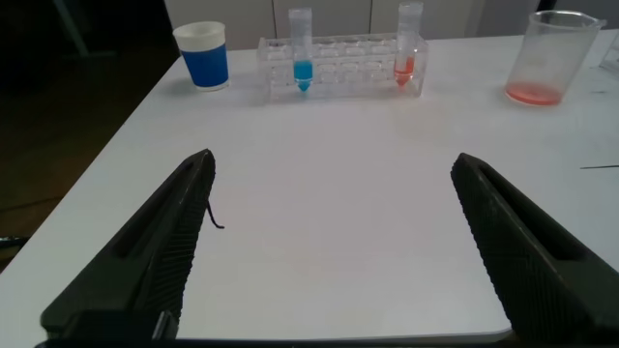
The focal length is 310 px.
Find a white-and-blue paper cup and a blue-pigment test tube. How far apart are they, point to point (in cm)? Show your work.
White-and-blue paper cup: pixel (200, 37), depth ≈ 45.1 cm
Blue-pigment test tube: pixel (300, 14), depth ≈ 41.3 cm
Offset across the image ≈ 14.5 cm
Depth offset = 45.1 - 41.3 = 3.8 cm
Distance = sqrt(offset across the image^2 + depth offset^2) = sqrt(14.5^2 + 3.8^2) = 15.0 cm
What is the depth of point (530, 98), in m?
0.426
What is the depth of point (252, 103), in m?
0.474
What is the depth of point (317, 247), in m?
0.270
